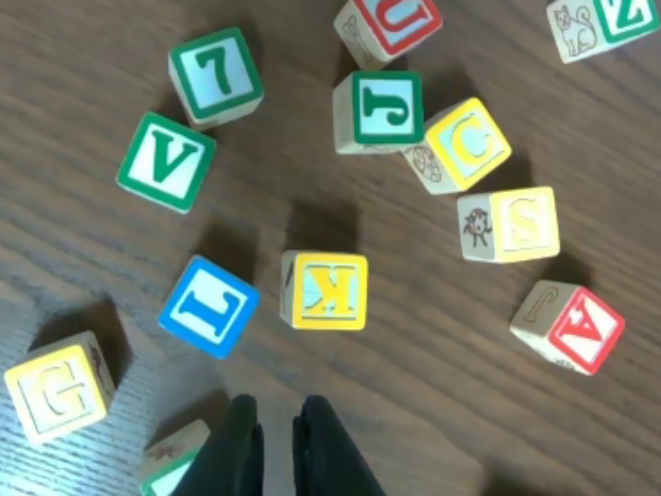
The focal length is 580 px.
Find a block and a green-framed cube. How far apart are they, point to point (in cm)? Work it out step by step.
Block: pixel (388, 18), depth ≈ 23.4 cm
Green-framed cube: pixel (211, 68), depth ≈ 22.2 cm
Offset across the image ≈ 7.5 cm
Depth offset = 23.4 - 22.2 = 1.2 cm
Total distance = √(offset across the image² + depth offset²) = √(7.5² + 1.2²) = 7.6 cm
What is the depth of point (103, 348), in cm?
24.5
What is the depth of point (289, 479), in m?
0.257
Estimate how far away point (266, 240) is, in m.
0.256
